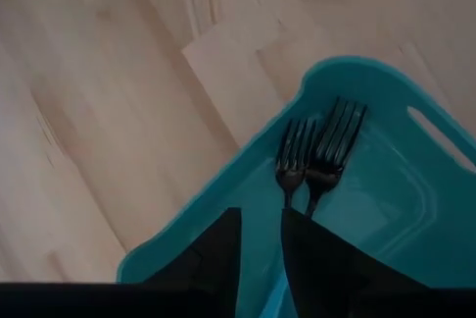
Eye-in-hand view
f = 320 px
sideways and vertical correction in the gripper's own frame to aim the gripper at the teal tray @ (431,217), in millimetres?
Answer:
Right by 123 mm, down by 49 mm
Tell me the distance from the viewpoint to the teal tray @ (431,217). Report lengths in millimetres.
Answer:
217 mm
